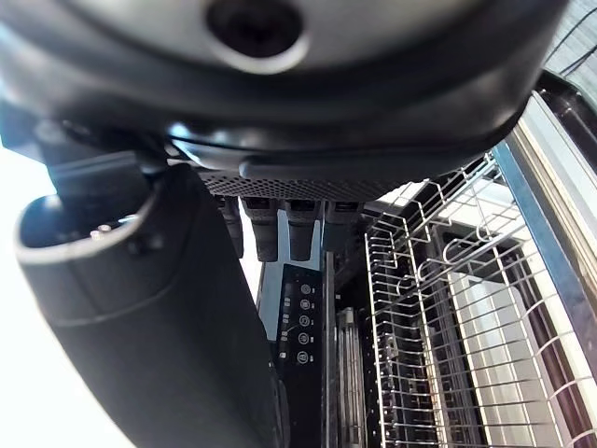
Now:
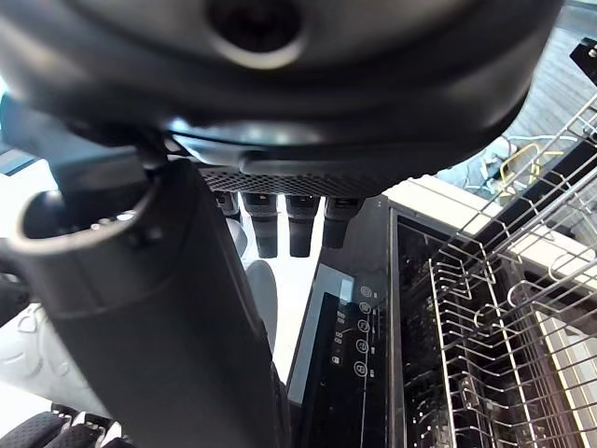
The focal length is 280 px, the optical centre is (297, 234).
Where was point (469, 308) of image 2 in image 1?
[395, 275]
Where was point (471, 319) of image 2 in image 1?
[396, 285]
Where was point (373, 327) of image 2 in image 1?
[318, 315]
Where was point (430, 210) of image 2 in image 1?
hidden
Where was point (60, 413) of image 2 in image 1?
out of view
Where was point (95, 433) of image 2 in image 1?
out of view
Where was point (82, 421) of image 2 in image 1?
out of view
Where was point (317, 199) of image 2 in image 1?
on the gripper
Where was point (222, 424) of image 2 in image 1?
on the gripper
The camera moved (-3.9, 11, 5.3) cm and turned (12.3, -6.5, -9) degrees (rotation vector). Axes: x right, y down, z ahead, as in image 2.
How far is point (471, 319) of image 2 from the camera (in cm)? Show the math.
Match in image 1: (396, 285)
Lens distortion: small
Corrected for the turn = (396, 285) rotated by (-12.3, 6.5, 9) degrees = (427, 375)
Disparity in y = 375 - 319 = 56 px
Pixels from centre = 375 - 234 = 141 px
Depth = (focal length * move down - pixels from centre * move ahead) / disparity = (280 * 11 - 141 * 5.3) / 56 = (3080 - 747.3) / 56 = 2332.7 / 56 = 41.7 cm
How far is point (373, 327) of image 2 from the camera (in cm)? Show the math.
Match in image 1: (318, 315)
Lens distortion: small
Corrected for the turn = (318, 315) rotated by (-12.3, 6.5, 9) degrees = (334, 392)
Disparity in y = 392 - 327 = 65 px
Pixels from centre = 392 - 234 = 158 px
Depth = (focal length * move down - pixels from centre * move ahead) / disparity = (280 * 11 - 158 * 5.3) / 65 = (3080 - 837.4) / 65 = 2242.6 / 65 = 34.5 cm
